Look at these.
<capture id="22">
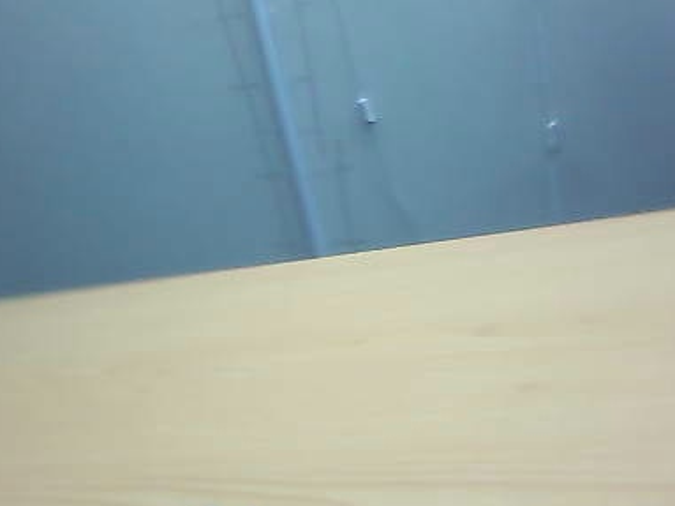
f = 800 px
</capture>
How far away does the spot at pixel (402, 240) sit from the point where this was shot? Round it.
~213 centimeters.
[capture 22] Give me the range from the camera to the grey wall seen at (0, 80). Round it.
~215 centimeters.
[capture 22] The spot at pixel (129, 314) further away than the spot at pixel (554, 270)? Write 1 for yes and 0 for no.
1
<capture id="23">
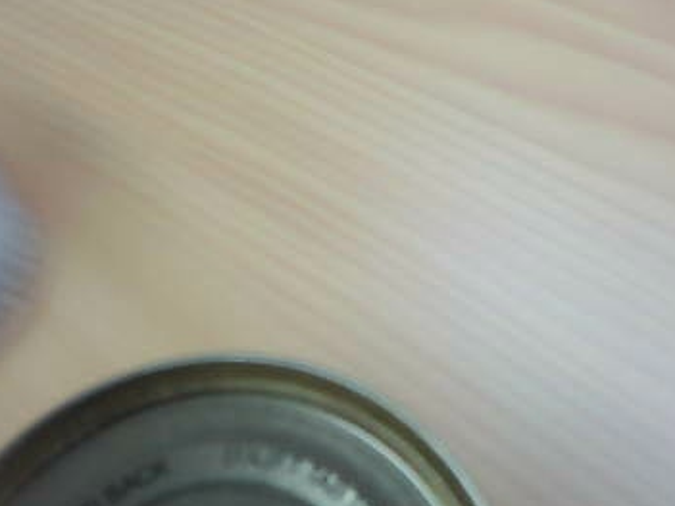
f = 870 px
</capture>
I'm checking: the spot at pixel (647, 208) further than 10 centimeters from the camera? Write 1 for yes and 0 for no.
1
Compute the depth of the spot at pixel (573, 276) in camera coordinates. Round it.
~17 centimeters.
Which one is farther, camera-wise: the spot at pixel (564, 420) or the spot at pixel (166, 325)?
The spot at pixel (166, 325).
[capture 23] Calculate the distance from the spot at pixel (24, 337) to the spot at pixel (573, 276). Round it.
~11 centimeters.
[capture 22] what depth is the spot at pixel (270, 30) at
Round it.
~199 centimeters.
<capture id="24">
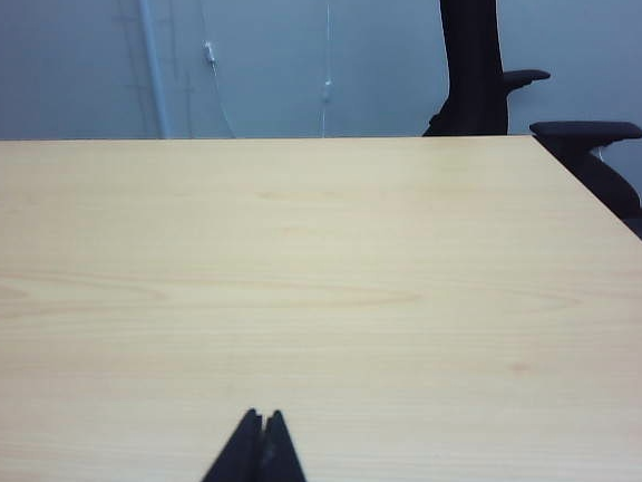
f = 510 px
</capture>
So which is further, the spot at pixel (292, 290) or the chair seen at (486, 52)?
The chair seen at (486, 52).
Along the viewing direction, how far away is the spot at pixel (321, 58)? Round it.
~187 centimeters.
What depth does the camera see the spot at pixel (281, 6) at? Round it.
~179 centimeters.
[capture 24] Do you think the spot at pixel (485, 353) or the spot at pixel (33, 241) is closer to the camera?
The spot at pixel (485, 353).
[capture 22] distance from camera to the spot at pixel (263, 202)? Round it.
~217 centimeters.
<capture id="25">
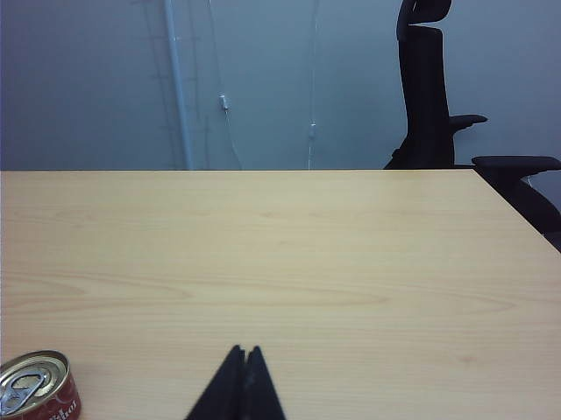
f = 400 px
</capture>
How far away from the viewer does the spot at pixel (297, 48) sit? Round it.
~182 centimeters.
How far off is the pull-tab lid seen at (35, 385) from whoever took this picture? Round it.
~26 centimeters.
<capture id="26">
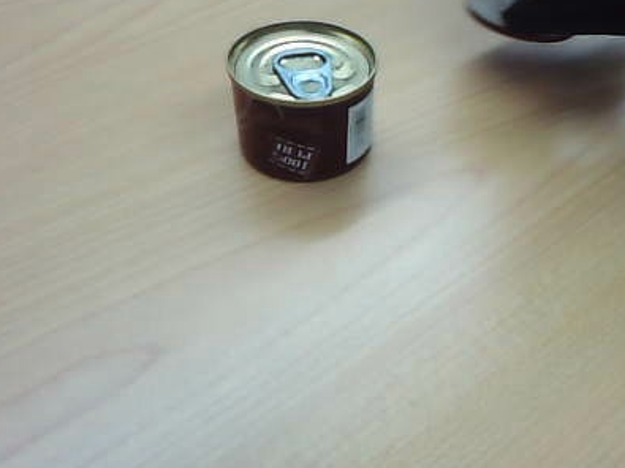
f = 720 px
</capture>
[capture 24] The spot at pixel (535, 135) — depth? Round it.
~125 centimeters.
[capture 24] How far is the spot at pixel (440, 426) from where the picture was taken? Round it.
~29 centimeters.
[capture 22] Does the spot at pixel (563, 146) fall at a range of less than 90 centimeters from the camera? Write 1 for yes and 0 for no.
0
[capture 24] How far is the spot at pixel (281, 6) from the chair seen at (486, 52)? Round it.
~83 centimeters.
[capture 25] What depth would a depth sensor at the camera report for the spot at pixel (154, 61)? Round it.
~189 centimeters.
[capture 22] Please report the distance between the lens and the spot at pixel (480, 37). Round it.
~189 centimeters.
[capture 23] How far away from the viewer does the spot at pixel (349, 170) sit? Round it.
~19 centimeters.
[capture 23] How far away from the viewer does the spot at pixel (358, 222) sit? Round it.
~18 centimeters.
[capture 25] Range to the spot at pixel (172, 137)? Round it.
~205 centimeters.
